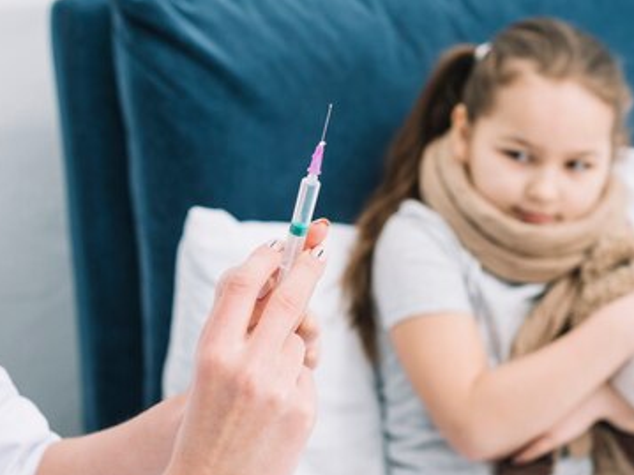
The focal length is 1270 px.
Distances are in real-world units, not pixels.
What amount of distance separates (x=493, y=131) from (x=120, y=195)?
0.46 metres

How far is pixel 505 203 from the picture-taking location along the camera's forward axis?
4.83ft

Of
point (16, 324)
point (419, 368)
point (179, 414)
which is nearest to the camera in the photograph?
point (179, 414)

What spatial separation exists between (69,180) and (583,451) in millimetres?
694

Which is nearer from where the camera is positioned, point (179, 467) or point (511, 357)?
point (179, 467)

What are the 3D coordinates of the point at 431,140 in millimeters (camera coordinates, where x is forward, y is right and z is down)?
(1577, 143, -121)

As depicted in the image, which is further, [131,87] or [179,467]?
[131,87]

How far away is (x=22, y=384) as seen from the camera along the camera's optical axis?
5.87ft

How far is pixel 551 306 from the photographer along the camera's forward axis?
1455 mm

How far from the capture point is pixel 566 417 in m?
1.39

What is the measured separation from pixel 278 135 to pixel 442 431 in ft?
1.33

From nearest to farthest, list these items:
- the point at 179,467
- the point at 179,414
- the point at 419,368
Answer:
the point at 179,467, the point at 179,414, the point at 419,368

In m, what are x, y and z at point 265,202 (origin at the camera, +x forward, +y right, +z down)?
(1.53, -0.06, -0.04)

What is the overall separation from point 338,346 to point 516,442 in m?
0.25

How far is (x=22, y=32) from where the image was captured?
165cm

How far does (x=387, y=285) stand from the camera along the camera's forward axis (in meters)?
1.44

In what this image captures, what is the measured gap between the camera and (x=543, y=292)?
1488mm

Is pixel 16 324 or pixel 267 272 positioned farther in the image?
pixel 16 324

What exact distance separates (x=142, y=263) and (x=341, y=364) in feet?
0.89

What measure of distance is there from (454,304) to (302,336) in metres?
0.49

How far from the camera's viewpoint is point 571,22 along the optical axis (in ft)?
5.65

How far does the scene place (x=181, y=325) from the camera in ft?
4.80

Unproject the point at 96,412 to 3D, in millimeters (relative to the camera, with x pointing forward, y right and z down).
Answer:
(1596, -277, 220)
